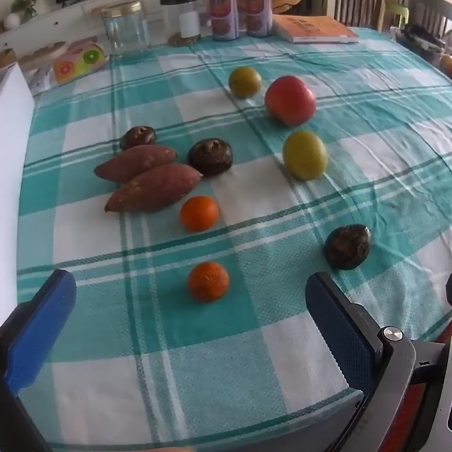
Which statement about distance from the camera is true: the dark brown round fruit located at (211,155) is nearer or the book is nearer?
the dark brown round fruit is nearer
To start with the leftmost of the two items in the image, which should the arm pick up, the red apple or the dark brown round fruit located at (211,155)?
the dark brown round fruit
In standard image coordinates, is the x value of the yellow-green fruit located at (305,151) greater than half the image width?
yes
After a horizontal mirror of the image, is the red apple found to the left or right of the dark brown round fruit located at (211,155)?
left
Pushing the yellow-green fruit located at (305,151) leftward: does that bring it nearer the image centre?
yes
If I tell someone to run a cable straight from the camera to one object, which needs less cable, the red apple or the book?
the red apple
